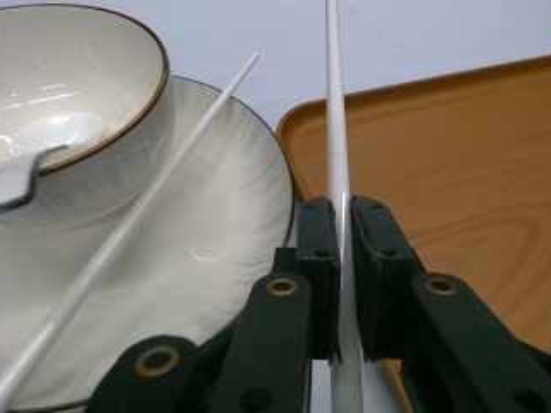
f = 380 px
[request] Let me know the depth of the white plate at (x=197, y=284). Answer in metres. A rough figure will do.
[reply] about 0.17 m
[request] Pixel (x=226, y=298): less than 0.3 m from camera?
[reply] yes
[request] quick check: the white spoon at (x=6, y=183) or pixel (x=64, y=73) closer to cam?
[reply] the white spoon at (x=6, y=183)
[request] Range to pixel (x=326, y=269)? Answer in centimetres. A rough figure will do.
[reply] about 8 cm
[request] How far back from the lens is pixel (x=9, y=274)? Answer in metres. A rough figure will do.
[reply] about 0.17 m
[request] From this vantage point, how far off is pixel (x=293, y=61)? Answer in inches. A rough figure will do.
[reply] about 11 in
